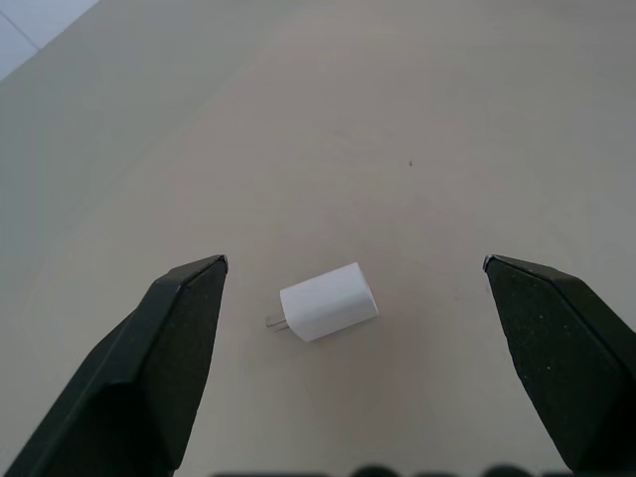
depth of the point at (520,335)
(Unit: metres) 0.086 metres
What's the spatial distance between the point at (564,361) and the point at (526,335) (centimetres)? 1.4 centimetres
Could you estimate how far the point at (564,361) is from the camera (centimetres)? 7.0 centimetres
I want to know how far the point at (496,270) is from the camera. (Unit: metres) 0.096 metres
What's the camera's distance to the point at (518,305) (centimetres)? 8.6 centimetres
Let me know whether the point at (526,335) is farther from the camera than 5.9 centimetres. yes
